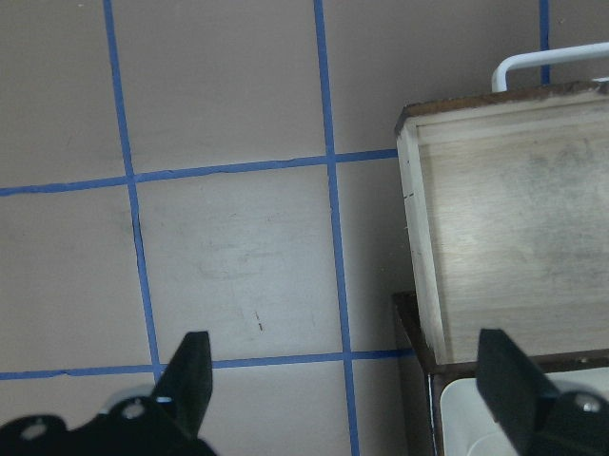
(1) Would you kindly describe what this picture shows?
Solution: The picture shows a pale surface marked with a grid of blue lines, a wooden box-like object with a pale panel on the right, a white bar or handle near the top right, and dark gripper fingers at the bottom.
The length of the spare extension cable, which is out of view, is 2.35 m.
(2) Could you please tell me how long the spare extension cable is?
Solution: The spare extension cable is 2.35 m long.
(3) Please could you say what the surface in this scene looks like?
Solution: It is a pale, greyish-beige surface divided into large squares by blue lines.
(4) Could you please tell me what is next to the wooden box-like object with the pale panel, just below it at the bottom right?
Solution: A white, smooth-looking object is just below the pale panel, partly hidden by the gripper.
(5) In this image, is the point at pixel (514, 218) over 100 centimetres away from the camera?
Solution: No
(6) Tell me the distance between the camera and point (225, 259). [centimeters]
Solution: 53.6
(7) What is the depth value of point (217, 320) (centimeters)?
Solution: 54.6
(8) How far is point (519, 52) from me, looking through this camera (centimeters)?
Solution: 48.6
